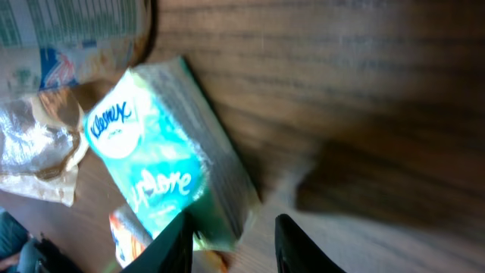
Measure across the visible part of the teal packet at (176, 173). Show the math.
Real size ~ 6.9 cm
Edge pixels: (122, 77), (220, 249)
Apparent size = sqrt((220 - 122)**2 + (249 - 77)**2) = 198 px
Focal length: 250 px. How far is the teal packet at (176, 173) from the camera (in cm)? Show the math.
Distance = focal length * real size / apparent size = 250 * 6.9 / 198 = 8.7 cm
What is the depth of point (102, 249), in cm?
27.7
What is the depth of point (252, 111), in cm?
9.2
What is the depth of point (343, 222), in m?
0.092
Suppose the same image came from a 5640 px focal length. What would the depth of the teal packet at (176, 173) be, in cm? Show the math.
Distance = focal length * real size / apparent size = 5640 * 6.9 / 198 = 196.5 cm
